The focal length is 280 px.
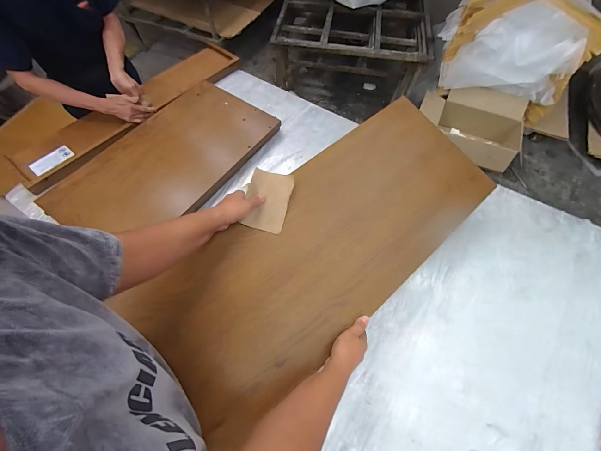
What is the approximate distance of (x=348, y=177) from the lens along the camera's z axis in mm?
740

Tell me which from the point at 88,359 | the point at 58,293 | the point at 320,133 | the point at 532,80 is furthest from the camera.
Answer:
the point at 532,80

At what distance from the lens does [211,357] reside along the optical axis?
57.5cm

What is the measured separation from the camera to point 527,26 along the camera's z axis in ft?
5.38

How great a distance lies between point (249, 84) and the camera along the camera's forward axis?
49.19 inches

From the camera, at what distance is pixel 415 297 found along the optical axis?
79.5cm

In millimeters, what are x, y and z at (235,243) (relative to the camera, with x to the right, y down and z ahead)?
(-151, 41, 662)

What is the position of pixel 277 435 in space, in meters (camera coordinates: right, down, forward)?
(-0.033, 0.297, 0.402)

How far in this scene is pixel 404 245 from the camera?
720 millimetres

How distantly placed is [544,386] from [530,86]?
1.91 m

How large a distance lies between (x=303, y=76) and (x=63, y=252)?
2545 mm

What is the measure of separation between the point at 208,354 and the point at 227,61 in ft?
3.96

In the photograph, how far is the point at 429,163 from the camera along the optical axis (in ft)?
2.64

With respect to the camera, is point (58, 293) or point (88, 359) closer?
point (88, 359)

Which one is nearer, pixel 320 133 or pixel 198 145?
pixel 198 145

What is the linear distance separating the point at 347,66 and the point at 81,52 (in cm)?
158.9

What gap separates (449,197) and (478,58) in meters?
1.51

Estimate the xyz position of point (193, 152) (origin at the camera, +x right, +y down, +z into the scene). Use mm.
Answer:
(-369, -251, 981)

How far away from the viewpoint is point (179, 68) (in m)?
1.22

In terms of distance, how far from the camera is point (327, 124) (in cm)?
113.4

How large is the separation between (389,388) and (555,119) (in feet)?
7.27

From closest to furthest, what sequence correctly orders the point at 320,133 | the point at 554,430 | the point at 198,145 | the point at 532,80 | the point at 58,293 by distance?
the point at 58,293, the point at 554,430, the point at 198,145, the point at 320,133, the point at 532,80

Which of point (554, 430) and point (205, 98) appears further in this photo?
point (205, 98)
